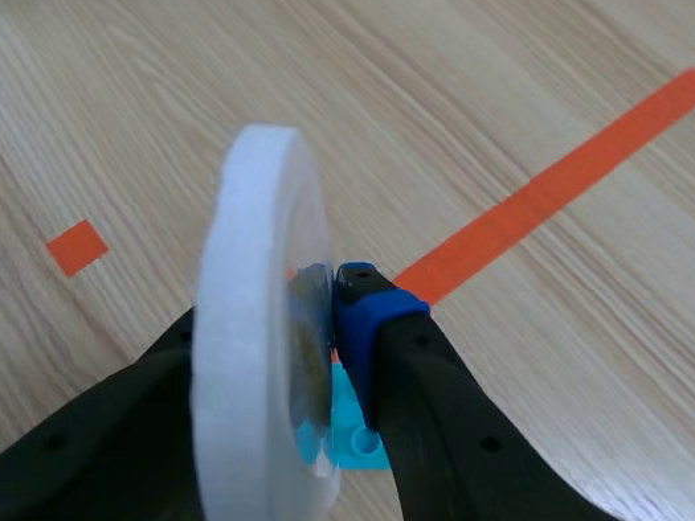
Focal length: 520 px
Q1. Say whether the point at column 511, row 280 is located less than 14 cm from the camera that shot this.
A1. nope

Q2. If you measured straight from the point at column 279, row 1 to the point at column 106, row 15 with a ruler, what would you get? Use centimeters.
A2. 9.3

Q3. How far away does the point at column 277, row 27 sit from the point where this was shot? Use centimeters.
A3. 28.4

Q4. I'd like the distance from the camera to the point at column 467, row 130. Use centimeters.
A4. 26.1

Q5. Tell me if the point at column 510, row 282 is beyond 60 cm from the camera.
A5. nope

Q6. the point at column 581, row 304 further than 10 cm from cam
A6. yep

